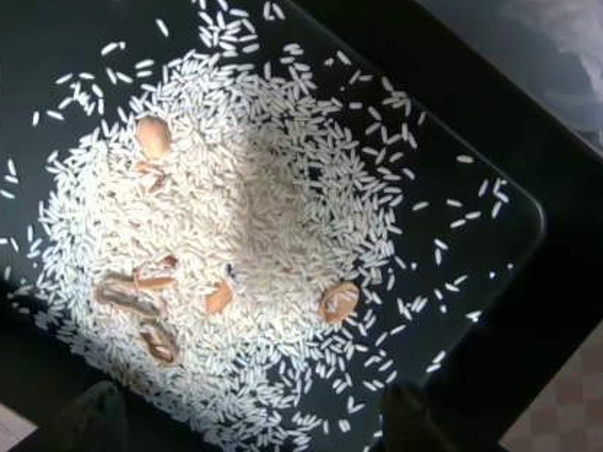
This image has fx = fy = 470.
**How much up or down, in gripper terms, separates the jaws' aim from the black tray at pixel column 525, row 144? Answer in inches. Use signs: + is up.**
1.1

